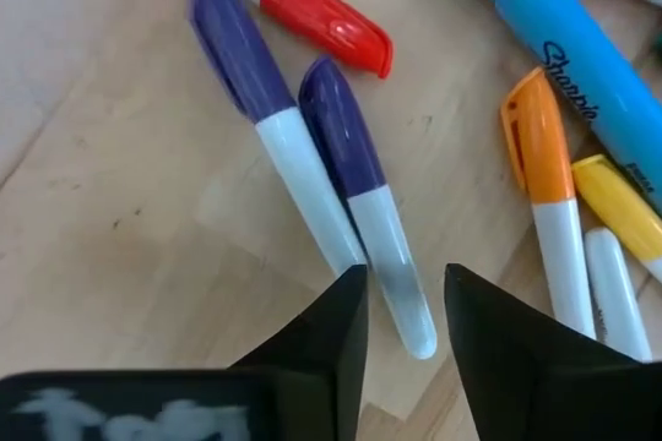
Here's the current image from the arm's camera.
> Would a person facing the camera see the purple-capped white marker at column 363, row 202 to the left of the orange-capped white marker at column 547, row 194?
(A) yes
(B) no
B
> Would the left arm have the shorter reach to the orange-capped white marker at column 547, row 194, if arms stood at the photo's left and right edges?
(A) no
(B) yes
A
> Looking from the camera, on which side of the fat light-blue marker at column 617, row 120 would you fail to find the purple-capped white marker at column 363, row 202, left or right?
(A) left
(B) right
B
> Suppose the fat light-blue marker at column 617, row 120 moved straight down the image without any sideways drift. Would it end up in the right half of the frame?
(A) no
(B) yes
B
